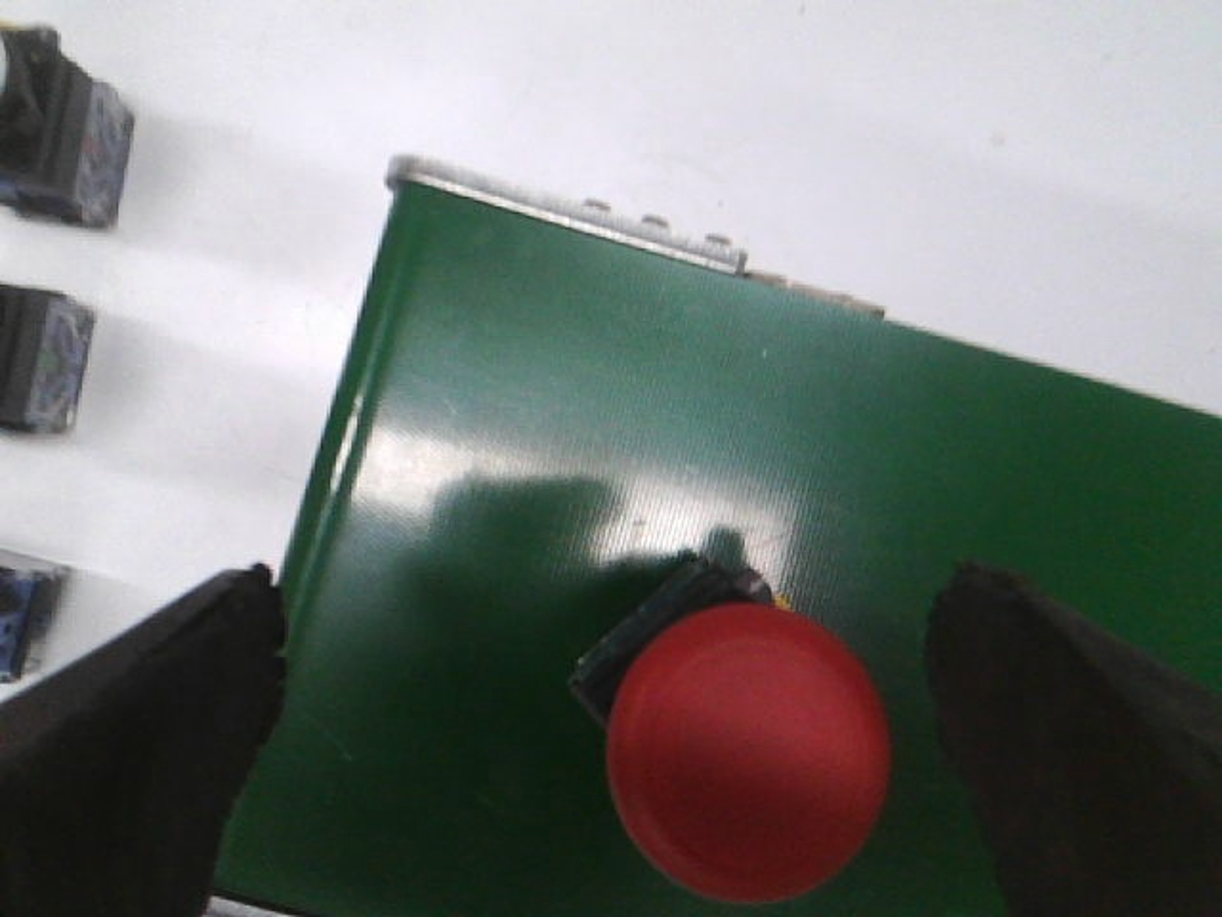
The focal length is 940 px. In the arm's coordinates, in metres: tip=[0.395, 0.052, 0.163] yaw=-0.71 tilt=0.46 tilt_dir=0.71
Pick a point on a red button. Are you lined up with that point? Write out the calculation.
Red button: pixel (749, 744)
Where the gripper would land: (571, 613)
Offset right in the image: about 0.021 m
Offset up in the image: about -0.009 m
Image right, in the arm's axes = (cos(yaw), sin(yaw)) = (cos(-0.71), sin(-0.71)) = (0.758, -0.652)
Image up, in the arm's axes = (-sin(yaw), cos(yaw)) = (0.652, 0.758)
Move = offset right * image right + offset up * image up = 0.021 * (0.758, -0.652) + (-0.009) * (0.652, 0.758) = (0.010, -0.021) m
Target = tip + move = (0.395, 0.052) + (0.010, -0.021) = (0.405, 0.031) m
Length of the move = sqrt(0.010^2 + (-0.021)^2) = 0.023 m
Lined up (within 0.02 m)? 0.023 >= 0.02, so no
